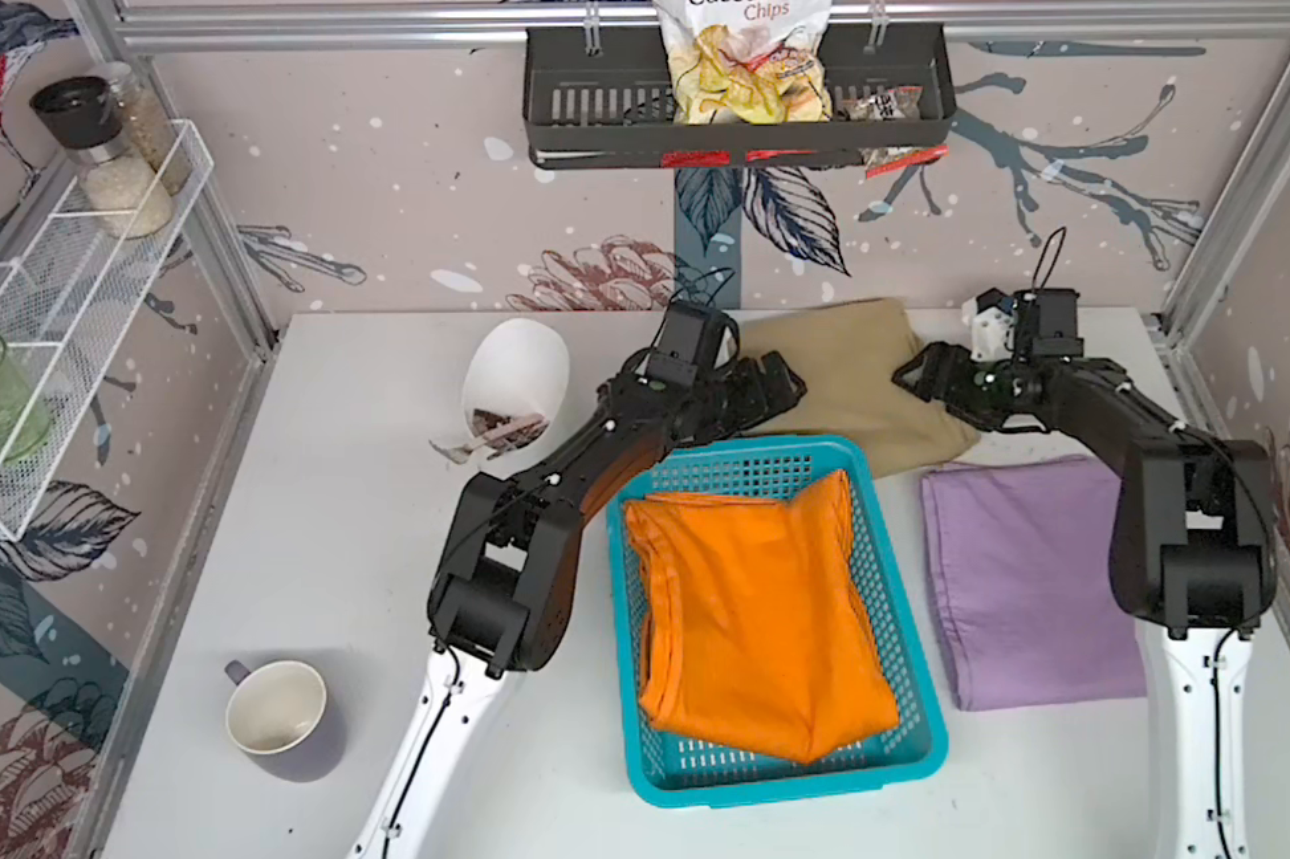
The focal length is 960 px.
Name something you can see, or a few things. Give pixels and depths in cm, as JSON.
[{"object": "clear spice jar", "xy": [151, 127], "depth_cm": 87.1}, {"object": "small red snack packet", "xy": [926, 154], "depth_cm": 91.8}, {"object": "black lid spice jar", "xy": [126, 200], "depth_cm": 84.4}, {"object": "red cassava chips bag", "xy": [744, 24], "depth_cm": 85.4}]
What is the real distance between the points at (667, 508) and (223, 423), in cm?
60.7
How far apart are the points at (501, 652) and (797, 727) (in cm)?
32.1
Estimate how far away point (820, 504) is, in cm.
94.9
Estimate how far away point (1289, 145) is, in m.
1.03
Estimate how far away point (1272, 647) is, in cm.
95.8
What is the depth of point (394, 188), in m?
1.14
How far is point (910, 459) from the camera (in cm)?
108.6
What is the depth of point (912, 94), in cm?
93.1
